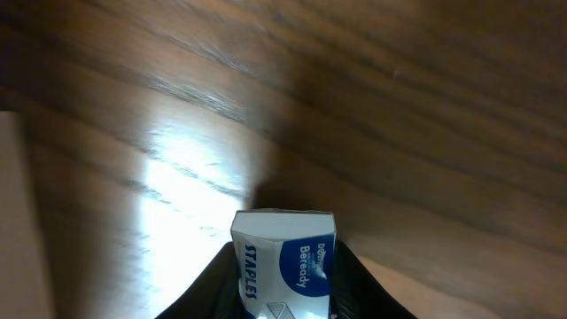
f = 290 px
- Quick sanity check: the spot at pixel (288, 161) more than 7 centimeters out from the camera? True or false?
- True
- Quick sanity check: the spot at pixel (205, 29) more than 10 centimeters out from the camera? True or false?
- False
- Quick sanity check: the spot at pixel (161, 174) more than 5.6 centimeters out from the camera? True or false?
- True
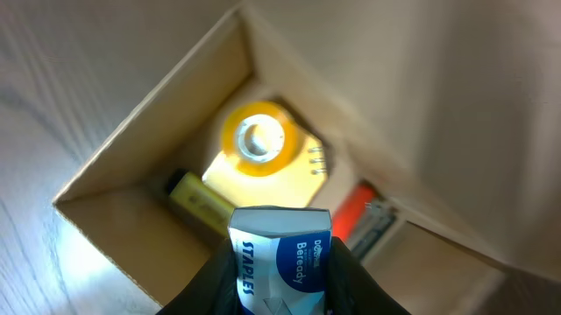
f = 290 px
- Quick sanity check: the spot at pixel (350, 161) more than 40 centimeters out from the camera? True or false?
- False
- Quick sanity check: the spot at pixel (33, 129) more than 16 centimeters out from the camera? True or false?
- True
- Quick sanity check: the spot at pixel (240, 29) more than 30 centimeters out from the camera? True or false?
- False
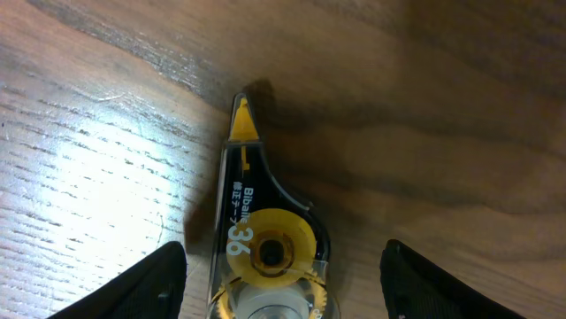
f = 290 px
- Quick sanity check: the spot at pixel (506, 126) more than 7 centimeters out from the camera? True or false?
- True
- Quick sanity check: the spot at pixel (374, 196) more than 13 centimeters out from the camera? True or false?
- False
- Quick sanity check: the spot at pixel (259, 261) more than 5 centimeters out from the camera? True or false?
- True
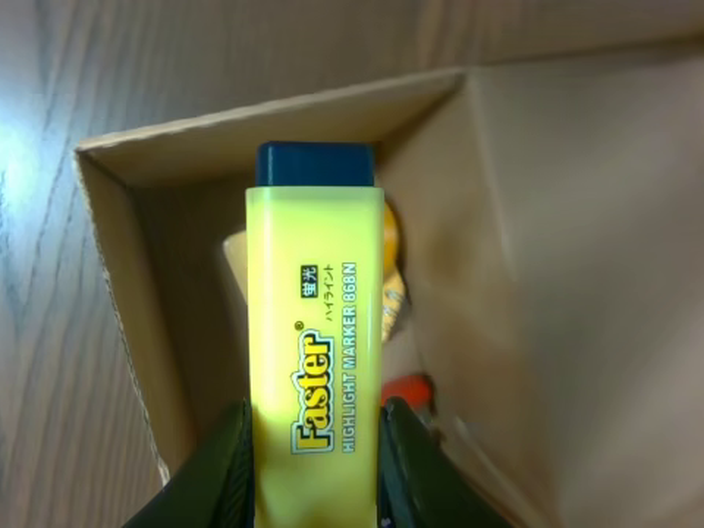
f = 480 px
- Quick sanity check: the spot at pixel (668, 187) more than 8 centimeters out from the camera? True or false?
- True
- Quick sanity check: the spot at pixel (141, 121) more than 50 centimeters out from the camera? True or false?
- False
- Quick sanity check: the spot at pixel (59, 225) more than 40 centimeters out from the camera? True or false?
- False
